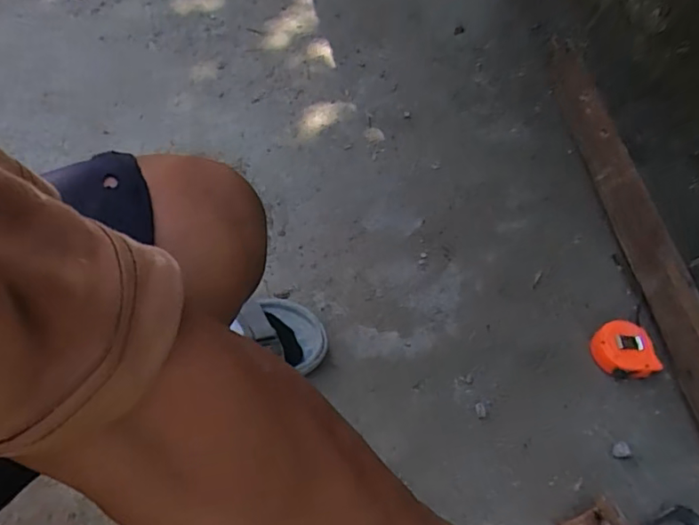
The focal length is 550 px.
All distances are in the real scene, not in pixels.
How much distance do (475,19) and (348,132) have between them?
40.8 cm

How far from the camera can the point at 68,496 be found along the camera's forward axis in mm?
582

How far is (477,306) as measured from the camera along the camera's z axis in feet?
2.406

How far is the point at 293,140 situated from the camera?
869mm

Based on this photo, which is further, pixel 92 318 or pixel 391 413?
pixel 391 413

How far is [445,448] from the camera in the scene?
25.33 inches

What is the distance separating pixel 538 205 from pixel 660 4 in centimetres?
40.2

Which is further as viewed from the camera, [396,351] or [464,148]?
[464,148]

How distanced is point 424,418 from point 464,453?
0.194 ft

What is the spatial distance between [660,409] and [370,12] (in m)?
0.816

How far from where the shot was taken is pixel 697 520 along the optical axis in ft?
1.959

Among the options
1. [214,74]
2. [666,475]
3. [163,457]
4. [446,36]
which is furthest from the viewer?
[446,36]

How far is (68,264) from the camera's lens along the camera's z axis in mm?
155

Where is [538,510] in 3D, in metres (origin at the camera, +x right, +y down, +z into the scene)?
(0.209, 0.274, 0.609)

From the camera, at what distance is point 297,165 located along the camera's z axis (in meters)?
0.842

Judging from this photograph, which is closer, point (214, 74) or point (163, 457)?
point (163, 457)

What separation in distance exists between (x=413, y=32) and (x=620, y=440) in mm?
768

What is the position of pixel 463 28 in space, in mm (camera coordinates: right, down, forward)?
(215, -441, 1038)

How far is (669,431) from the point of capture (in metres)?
0.665

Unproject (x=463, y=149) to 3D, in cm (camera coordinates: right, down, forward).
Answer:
(18.2, -17.9, 87.7)

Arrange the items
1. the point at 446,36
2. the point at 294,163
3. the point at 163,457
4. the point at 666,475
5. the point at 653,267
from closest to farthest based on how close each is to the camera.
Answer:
the point at 163,457
the point at 666,475
the point at 653,267
the point at 294,163
the point at 446,36

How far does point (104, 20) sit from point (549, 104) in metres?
0.806

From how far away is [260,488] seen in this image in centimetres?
20.1
